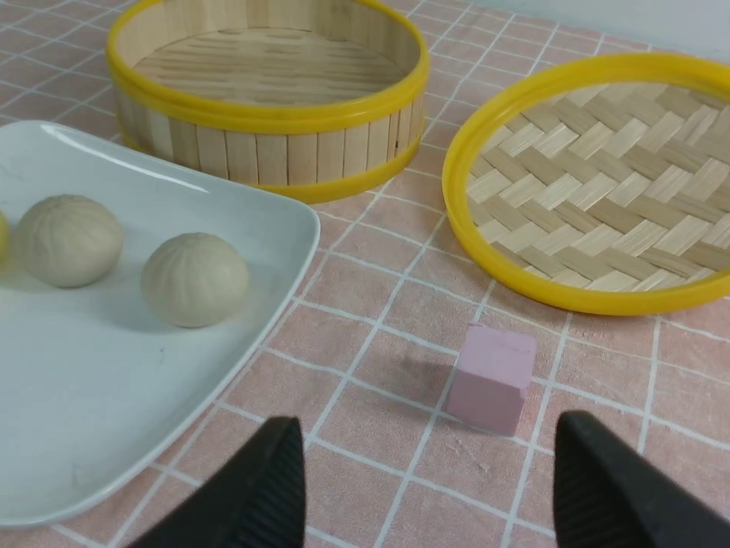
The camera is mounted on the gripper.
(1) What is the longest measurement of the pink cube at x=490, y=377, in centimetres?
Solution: 4.9
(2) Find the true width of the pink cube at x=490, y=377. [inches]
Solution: 1.3
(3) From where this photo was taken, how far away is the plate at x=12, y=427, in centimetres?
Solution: 30.7
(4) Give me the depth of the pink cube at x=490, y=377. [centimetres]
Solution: 31.1
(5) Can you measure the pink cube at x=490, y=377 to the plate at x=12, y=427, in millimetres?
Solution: 214
